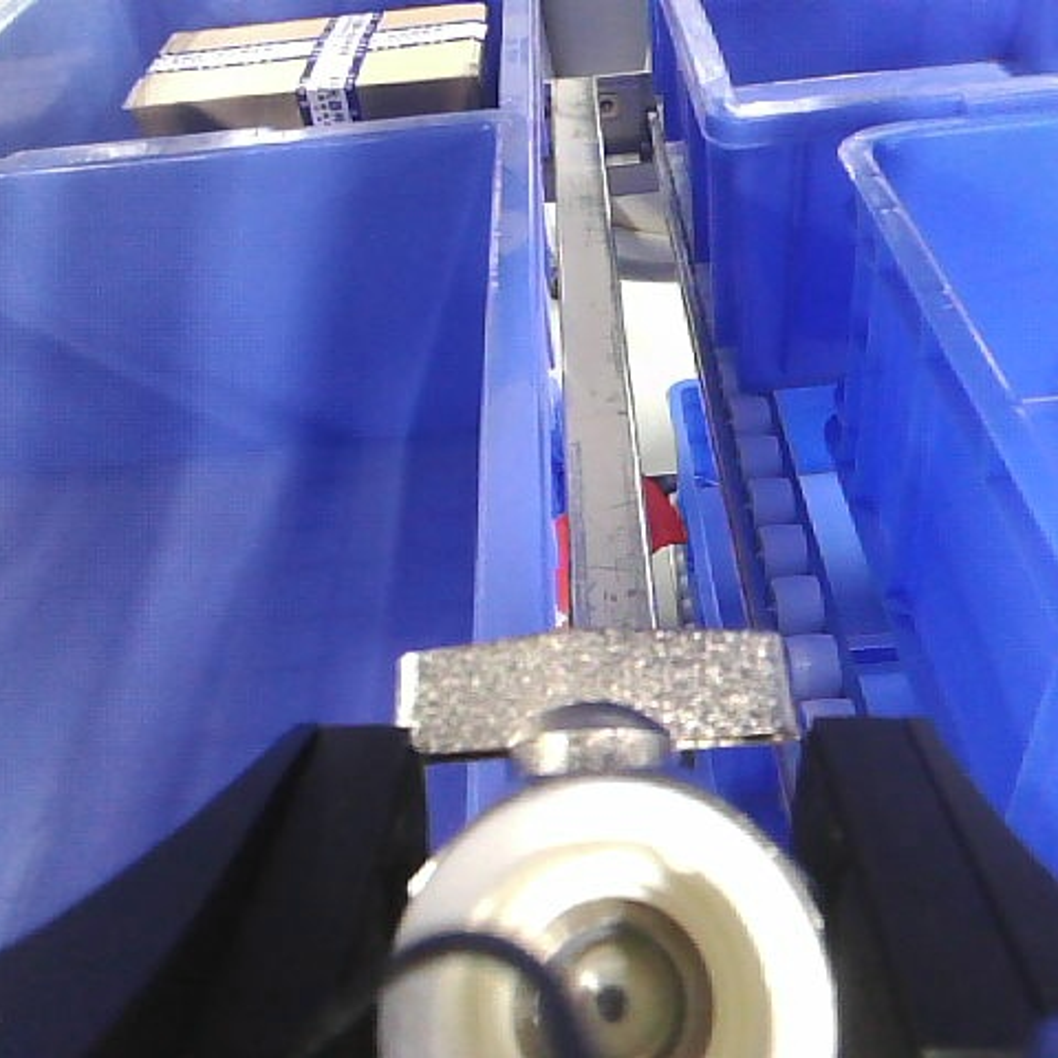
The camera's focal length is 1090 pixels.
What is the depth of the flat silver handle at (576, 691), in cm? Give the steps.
True size ≈ 4.1 cm
Edges: (396, 697), (789, 685)
Size in pixels = sqrt((789 - 396)^2 + (697 - 685)^2) = 393 px
Distance from the camera = focal length * true size / size in pixels = 1090 * 4.1 / 393 = 11.4 cm
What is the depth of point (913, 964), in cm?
7.4
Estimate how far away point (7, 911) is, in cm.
38.6
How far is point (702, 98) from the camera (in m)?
0.510
